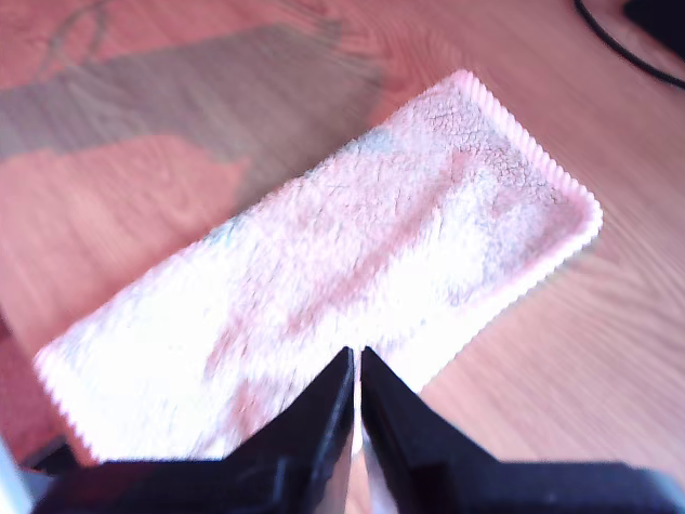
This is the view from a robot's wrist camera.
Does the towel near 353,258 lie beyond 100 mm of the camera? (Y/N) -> Y
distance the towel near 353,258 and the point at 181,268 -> 92 mm
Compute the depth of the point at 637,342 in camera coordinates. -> 253 mm
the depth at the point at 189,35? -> 354 mm
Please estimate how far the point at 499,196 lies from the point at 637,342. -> 104 mm
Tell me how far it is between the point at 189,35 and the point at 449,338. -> 280 mm
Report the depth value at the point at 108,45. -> 351 mm
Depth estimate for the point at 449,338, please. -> 242 mm
